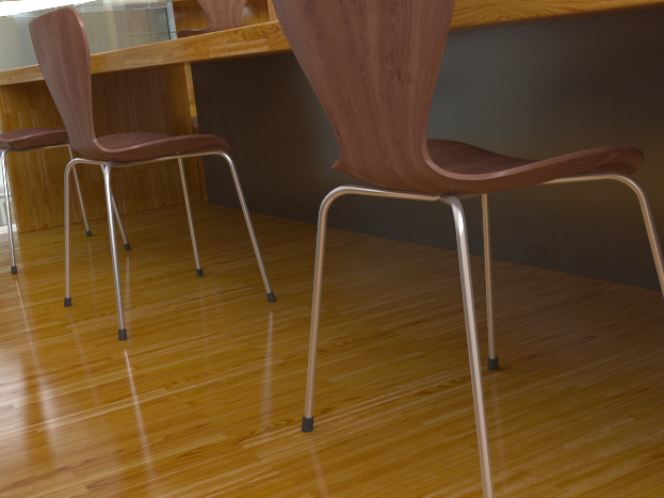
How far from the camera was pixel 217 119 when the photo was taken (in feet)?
11.7

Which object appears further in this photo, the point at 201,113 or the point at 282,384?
the point at 201,113

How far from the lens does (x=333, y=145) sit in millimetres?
2897

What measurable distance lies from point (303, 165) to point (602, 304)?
4.60 feet

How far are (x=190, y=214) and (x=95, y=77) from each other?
1436 mm

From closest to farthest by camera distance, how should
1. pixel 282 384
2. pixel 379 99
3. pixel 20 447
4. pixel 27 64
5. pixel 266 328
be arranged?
pixel 379 99, pixel 20 447, pixel 282 384, pixel 266 328, pixel 27 64

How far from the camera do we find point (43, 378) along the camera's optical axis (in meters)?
1.78

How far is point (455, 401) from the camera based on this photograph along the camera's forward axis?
146cm

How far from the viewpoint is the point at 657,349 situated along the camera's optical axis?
1602 millimetres

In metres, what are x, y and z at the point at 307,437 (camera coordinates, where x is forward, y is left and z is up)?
(1.38, 0.04, -0.27)

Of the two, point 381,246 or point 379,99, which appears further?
point 381,246

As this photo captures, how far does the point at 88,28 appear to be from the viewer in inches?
145

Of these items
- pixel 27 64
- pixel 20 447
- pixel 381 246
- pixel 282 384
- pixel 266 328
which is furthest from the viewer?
pixel 27 64

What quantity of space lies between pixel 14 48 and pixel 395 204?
5.70 feet

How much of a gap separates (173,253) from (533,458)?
1.80 m

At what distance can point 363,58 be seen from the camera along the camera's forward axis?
111 cm

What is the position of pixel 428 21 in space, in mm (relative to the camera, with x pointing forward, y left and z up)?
(1005, -103, 242)

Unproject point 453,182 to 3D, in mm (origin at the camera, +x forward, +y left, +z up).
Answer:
(1084, -139, 76)

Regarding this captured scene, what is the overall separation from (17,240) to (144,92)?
0.79 m

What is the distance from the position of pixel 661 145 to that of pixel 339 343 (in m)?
0.74

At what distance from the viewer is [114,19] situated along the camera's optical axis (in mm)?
3745

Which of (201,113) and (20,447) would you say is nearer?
(20,447)

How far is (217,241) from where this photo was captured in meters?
2.97
